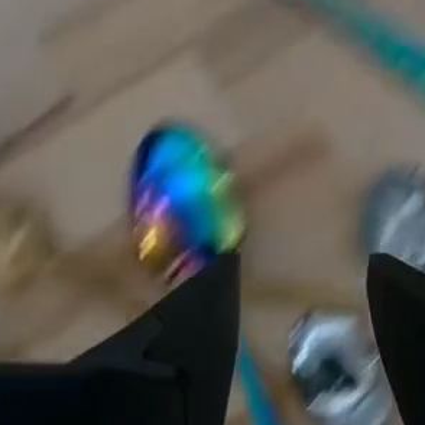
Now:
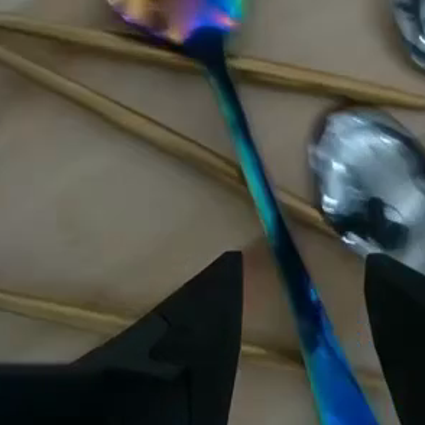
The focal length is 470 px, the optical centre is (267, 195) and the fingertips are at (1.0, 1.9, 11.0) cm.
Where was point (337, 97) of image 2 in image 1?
[318, 301]
